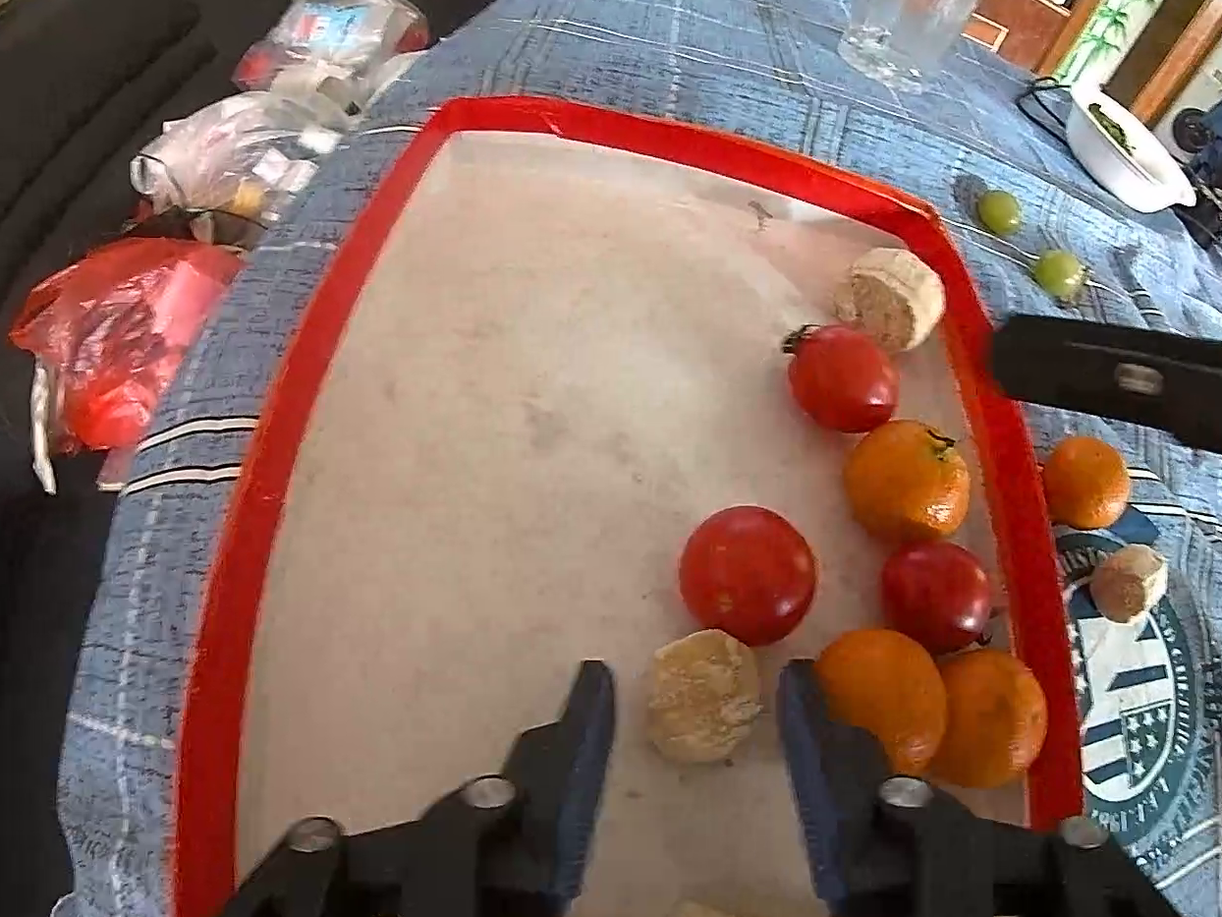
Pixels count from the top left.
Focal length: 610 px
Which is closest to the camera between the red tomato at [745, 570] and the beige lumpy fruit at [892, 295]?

red tomato

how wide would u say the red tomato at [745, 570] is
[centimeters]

3.1

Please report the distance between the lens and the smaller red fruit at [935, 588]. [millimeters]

144

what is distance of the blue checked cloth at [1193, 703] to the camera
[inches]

7.2

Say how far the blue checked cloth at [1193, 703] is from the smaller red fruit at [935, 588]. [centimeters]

16.7

